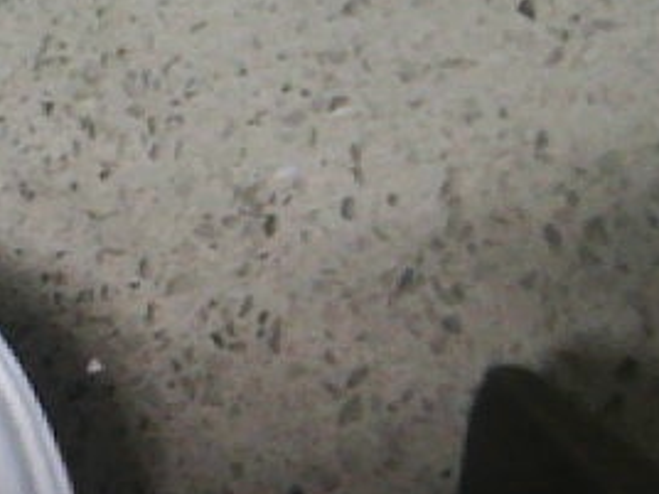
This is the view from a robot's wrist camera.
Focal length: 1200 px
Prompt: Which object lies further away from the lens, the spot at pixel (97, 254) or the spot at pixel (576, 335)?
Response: The spot at pixel (97, 254) is further.

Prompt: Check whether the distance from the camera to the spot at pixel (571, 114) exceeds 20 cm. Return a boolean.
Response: False

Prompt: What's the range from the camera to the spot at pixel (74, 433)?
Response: 15.9 cm or so.

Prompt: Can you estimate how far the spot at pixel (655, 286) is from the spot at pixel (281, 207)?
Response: I get 4.7 cm.

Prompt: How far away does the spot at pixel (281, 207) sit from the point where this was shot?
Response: Depth: 15.9 cm.

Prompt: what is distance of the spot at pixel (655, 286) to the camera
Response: That's 14.0 cm.

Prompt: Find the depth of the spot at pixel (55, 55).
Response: I'd say 18.0 cm.

